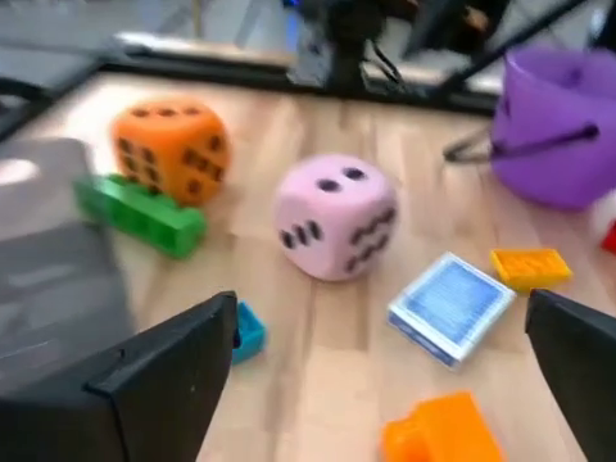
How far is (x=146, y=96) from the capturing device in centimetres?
59.7

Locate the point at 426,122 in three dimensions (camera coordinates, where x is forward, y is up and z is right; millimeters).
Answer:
(593, 158, 174)

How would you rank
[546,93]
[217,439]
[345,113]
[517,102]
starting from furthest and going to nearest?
1. [345,113]
2. [517,102]
3. [546,93]
4. [217,439]

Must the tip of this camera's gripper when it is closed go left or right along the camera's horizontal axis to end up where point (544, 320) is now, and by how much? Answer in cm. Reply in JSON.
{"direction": "right", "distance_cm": 3.6}

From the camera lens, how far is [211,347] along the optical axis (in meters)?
0.092

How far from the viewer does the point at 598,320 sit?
0.262 ft

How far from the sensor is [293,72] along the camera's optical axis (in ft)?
2.119

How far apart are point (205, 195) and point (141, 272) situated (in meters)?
0.105

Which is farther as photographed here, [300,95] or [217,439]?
[300,95]

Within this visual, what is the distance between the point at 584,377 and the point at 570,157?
38.4cm

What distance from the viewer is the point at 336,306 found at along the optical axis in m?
0.335

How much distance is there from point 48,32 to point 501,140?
369.9cm

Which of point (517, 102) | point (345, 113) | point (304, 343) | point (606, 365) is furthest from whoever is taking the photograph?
point (345, 113)

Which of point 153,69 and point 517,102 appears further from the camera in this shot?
point 153,69

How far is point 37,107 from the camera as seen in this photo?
1.742 feet

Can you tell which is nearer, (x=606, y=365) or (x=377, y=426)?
(x=606, y=365)

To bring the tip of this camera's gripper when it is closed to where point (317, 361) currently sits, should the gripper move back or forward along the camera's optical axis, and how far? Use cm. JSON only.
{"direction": "forward", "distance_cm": 19.0}

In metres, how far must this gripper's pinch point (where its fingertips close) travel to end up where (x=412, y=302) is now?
0.221

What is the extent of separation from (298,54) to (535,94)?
0.426m

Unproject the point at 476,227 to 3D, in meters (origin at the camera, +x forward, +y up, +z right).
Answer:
(0.417, 0.003, 0.176)

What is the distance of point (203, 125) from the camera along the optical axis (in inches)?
15.52

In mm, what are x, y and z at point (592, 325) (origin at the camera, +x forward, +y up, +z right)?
(78, -19, 57)

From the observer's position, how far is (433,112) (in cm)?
62.0

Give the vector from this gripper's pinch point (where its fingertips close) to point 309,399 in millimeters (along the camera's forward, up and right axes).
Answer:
(168, -92, -19)

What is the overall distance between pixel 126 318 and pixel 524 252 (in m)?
0.321

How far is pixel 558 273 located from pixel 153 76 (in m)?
0.605

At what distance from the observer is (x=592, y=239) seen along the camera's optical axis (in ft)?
1.354
